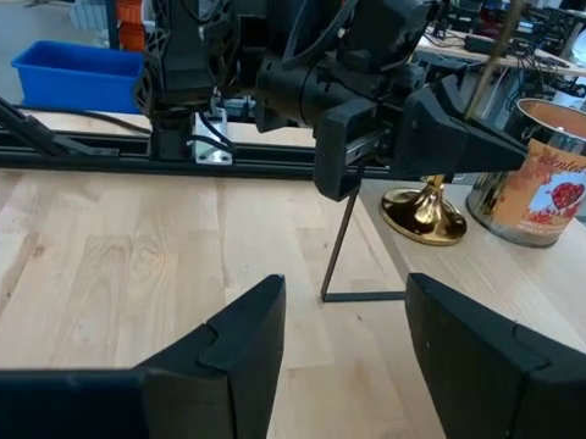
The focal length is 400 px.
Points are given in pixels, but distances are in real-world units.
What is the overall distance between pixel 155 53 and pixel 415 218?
13.89 inches

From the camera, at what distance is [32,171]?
20.35 inches

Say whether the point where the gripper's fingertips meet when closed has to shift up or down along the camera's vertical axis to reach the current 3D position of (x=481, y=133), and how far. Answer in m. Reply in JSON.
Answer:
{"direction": "up", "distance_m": 0.073}

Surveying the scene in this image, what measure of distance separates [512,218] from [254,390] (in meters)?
0.27

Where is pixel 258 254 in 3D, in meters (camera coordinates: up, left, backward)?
(-0.040, 0.040, -0.456)

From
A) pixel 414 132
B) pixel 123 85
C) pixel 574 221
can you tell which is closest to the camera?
pixel 414 132

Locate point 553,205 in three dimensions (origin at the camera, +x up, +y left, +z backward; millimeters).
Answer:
(10, -184, -268)

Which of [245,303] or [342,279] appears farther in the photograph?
[342,279]

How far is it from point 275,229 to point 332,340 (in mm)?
171

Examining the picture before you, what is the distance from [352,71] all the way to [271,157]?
375 millimetres

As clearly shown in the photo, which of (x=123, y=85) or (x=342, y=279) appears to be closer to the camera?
(x=342, y=279)

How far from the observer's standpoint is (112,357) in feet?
1.07

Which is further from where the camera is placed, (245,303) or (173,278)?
(173,278)

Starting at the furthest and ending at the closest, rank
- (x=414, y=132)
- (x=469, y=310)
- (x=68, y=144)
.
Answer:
1. (x=68, y=144)
2. (x=414, y=132)
3. (x=469, y=310)

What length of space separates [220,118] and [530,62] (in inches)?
99.09

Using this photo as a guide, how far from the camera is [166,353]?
0.210 ft

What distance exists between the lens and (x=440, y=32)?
2.42 metres

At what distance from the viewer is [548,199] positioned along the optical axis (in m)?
0.27

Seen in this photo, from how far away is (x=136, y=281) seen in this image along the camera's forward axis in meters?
0.40

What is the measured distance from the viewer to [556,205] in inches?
10.54

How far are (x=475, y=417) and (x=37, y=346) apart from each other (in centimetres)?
35.9

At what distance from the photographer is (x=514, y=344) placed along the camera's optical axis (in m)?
0.06

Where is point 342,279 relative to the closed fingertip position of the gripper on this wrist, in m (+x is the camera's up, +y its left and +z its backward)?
(-0.049, -0.041, -0.335)

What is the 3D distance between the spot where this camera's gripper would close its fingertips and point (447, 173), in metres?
0.17

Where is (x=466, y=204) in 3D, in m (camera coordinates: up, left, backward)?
(0.013, -0.146, -0.322)

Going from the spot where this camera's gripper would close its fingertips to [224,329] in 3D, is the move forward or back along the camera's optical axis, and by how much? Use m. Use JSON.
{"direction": "back", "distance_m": 0.037}

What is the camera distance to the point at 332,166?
221 mm
